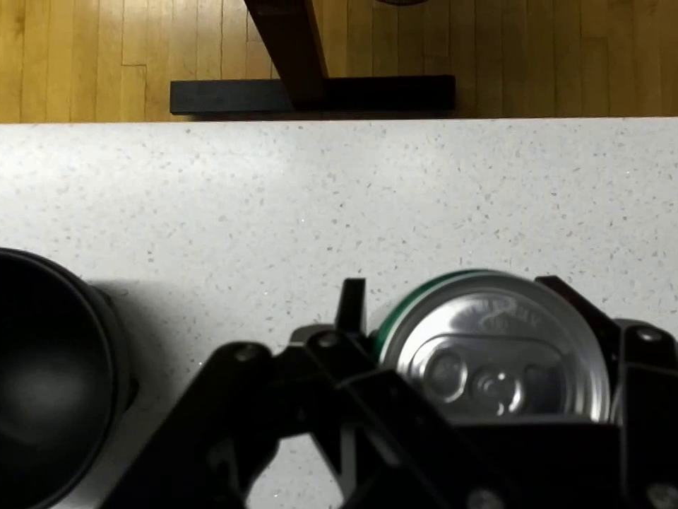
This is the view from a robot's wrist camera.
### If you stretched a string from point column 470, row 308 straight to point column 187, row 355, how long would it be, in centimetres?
20.2cm

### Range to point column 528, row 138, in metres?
0.295m

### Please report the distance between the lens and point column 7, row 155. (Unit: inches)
12.0in

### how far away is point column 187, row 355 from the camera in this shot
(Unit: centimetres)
29.4cm

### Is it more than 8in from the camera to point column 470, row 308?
nope

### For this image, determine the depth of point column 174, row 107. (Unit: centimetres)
112.7cm

